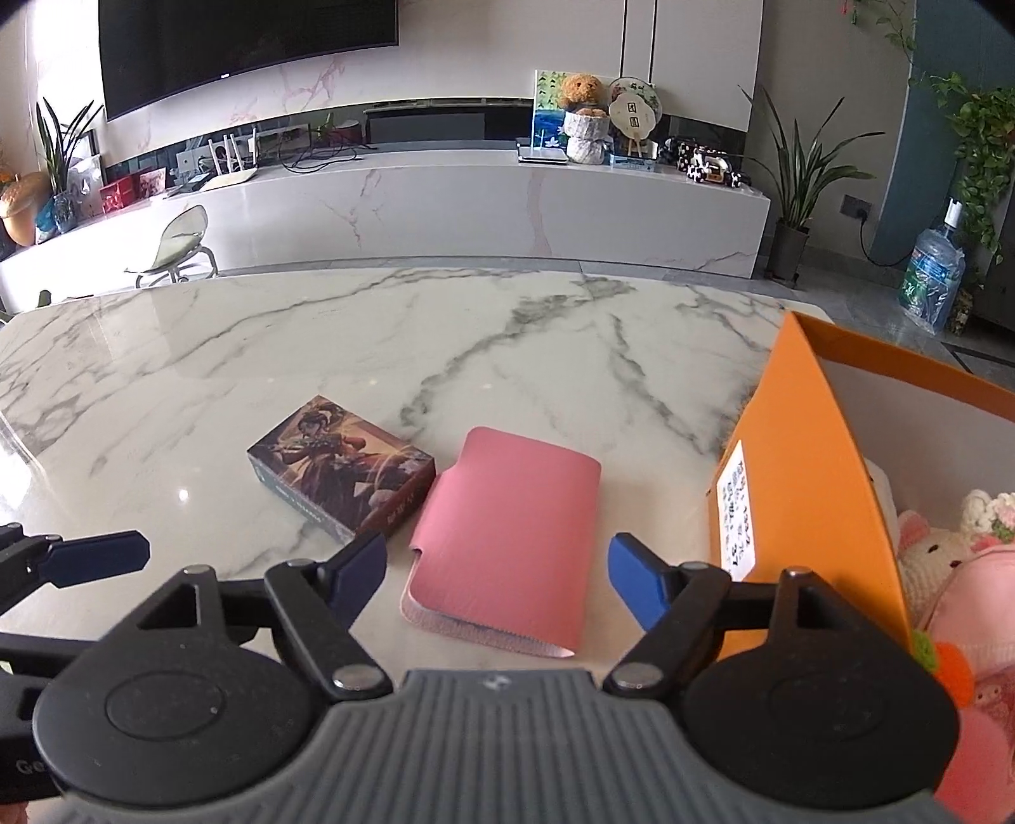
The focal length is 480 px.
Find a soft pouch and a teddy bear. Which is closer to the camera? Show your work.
Soft pouch: at (508, 539), depth ≈ 19.6 cm
Teddy bear: at (581, 89), depth ≈ 115.2 cm
Compare the depths: 19.6 < 115.2
Closer: soft pouch
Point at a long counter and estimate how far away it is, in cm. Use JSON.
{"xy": [508, 197], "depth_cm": 128.1}
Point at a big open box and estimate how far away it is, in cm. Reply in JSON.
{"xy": [806, 482], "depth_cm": 13.1}
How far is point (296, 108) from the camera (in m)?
1.257
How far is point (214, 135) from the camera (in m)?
1.284
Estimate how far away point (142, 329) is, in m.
0.368
